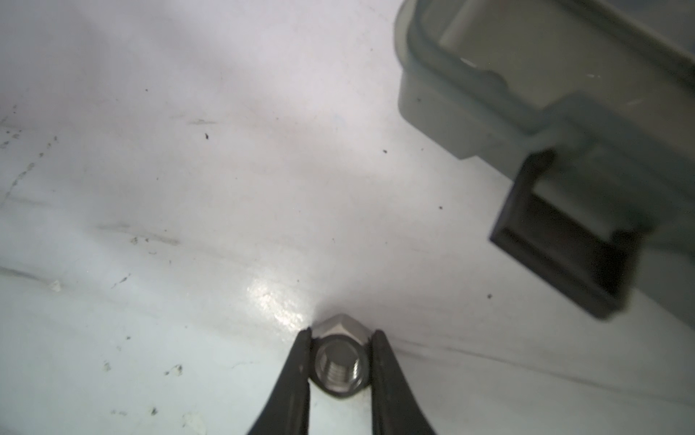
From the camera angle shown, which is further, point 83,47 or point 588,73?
point 83,47

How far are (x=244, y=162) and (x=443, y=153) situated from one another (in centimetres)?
8.2

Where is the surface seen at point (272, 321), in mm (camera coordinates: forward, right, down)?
(105, -29, 46)

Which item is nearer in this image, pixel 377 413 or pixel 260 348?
pixel 377 413

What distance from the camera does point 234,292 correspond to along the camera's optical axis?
0.107 meters

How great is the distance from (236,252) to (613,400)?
151 millimetres

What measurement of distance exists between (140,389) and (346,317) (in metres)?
0.106

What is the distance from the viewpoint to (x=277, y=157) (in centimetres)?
10.2

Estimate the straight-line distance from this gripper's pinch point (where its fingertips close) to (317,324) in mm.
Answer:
12

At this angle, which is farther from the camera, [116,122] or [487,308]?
[116,122]

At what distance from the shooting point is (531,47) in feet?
0.285

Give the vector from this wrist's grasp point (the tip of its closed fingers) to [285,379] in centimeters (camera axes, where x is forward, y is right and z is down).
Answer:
(-2.5, -1.4, -0.4)

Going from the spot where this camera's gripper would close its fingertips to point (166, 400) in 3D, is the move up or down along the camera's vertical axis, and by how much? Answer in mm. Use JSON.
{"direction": "down", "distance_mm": 34}

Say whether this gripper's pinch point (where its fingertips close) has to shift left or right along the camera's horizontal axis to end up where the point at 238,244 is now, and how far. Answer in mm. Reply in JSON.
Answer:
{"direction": "left", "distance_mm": 43}

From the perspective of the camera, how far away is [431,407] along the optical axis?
3.80 inches

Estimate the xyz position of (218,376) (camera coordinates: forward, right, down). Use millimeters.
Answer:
(109, -54, 71)

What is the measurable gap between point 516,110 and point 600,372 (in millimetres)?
103

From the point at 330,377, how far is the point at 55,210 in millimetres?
151

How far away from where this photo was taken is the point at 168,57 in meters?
0.109

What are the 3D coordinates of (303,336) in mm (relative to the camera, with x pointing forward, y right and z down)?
(88, -13, 44)

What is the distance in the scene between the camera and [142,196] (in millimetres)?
112

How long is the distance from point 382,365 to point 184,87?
0.129m

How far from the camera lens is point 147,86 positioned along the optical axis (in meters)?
0.111

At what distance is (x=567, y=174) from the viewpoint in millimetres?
51

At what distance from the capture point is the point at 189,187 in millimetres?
109
